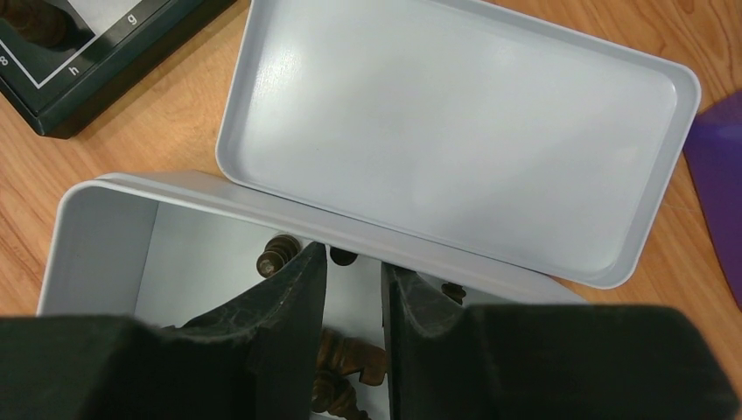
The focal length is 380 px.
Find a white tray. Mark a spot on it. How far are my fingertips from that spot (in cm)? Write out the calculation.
Where the fingertips would meet: at (352, 253), depth ≈ 14.9 cm
White tray: at (441, 118), depth ≈ 16.7 cm
Ahead = object depth - fingertip depth = 16.7 - 14.9 = 1.8 cm
Right of the fingertips ≈ 3.9 cm
Down from the fingertips ≈ -5.8 cm
Distance = √(ahead² + right² + down²) = √(1.8² + 3.9² + (-5.8)²) = 7.2 cm
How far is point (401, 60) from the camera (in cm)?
16.3
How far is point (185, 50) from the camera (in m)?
0.165
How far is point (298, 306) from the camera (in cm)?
9.4
